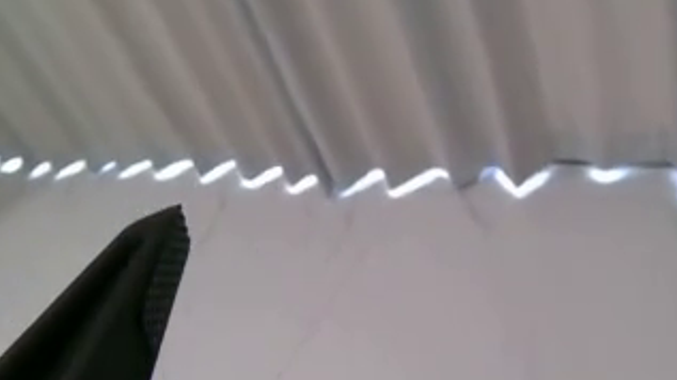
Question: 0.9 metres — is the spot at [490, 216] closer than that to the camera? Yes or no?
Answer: No

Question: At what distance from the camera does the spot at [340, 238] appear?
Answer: Roughly 1.77 metres

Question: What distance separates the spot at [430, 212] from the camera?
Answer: Roughly 1.72 metres

